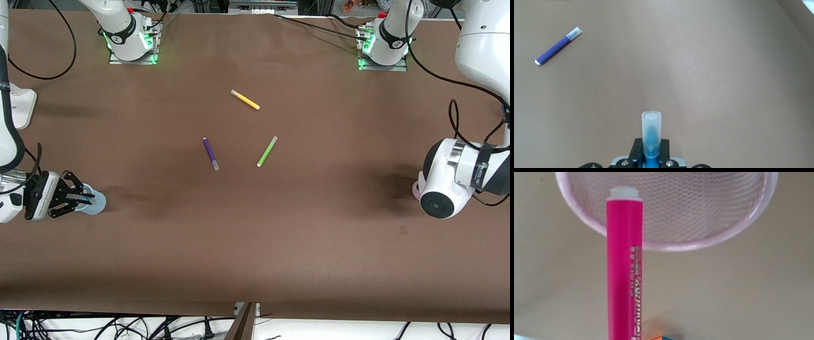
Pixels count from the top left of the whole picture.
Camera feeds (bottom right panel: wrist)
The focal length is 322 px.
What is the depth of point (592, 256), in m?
0.363
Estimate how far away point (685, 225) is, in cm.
16.6
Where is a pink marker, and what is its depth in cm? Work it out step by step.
Pixel: (625, 302)
Endpoints: (608, 331), (641, 331)
Apparent span = 641 - 608 = 33 px
True span: about 1.4 cm
Depth = focal length * true span / apparent span = 322 * 1.4 / 33 = 13.7 cm
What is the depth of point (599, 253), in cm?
35.7
